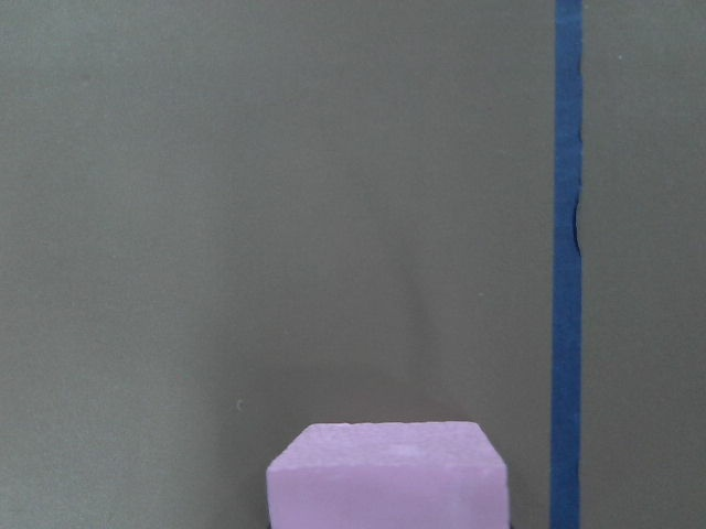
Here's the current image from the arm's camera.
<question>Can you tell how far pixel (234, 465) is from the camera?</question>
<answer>0.198 m.</answer>
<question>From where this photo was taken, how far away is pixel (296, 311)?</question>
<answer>0.201 m.</answer>
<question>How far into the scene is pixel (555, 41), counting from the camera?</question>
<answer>0.201 m.</answer>
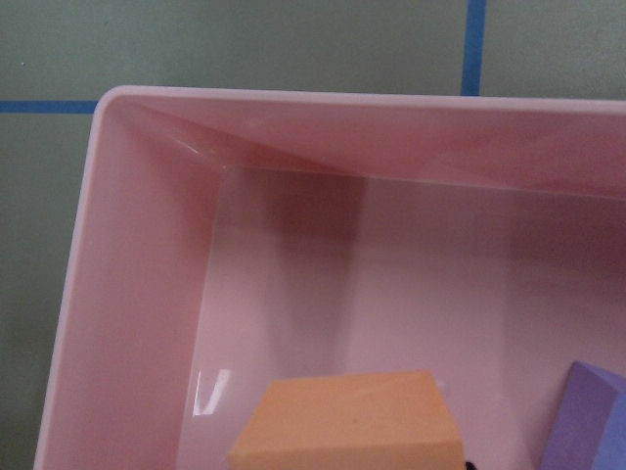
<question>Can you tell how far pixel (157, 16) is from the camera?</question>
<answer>0.326 m.</answer>
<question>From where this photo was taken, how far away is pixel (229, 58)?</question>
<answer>0.305 m.</answer>
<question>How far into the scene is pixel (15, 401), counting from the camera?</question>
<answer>0.337 m.</answer>
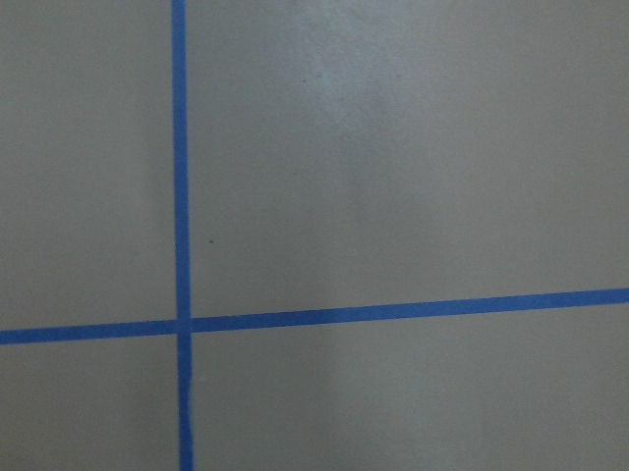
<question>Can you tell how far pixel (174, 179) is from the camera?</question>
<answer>0.320 m.</answer>
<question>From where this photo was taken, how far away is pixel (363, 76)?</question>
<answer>0.321 m.</answer>
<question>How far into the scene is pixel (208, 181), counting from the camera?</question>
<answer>0.319 m.</answer>
